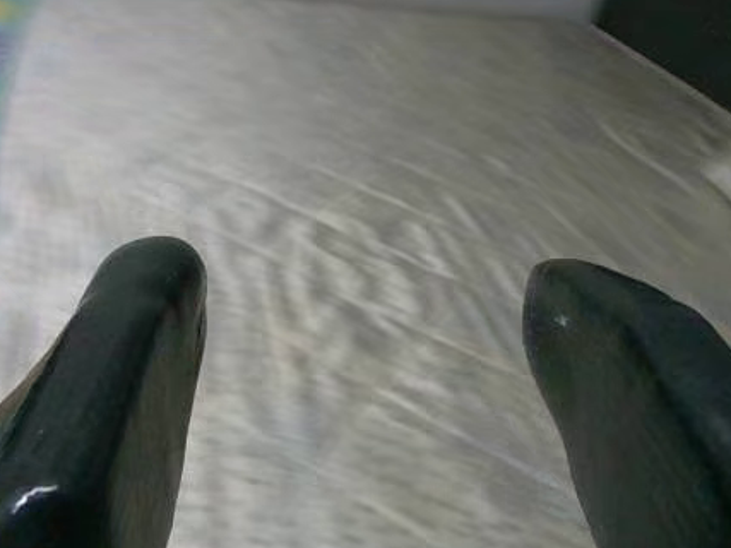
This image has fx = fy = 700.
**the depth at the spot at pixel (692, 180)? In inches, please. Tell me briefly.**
I'd estimate 41.8 inches.

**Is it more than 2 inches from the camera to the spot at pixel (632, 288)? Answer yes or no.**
yes

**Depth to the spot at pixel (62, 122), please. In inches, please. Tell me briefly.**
About 32.3 inches.

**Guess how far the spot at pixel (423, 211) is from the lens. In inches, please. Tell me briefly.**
Around 32.4 inches.

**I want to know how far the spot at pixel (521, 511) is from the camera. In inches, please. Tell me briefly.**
Close to 20.4 inches.

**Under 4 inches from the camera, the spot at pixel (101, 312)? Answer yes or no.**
yes

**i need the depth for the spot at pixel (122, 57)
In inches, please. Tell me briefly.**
That's 39.2 inches.

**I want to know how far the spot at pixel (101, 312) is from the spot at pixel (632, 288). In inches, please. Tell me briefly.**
Just about 2.5 inches.

